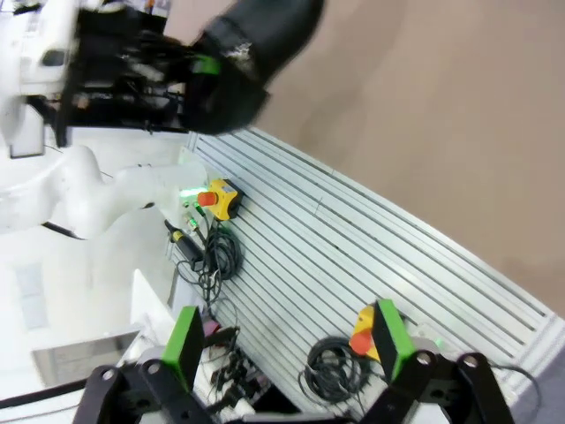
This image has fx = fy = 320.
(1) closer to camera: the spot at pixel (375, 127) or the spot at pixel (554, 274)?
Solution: Of the spot at pixel (375, 127) and the spot at pixel (554, 274), the lower depth value goes to the spot at pixel (554, 274).
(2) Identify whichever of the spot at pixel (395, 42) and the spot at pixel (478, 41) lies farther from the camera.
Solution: Given the spot at pixel (395, 42) and the spot at pixel (478, 41), the farther one from the lens is the spot at pixel (395, 42).
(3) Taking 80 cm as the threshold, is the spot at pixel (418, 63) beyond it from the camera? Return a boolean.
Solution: False
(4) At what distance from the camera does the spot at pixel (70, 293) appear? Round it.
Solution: Looking through the camera, the spot at pixel (70, 293) is about 177 cm away.
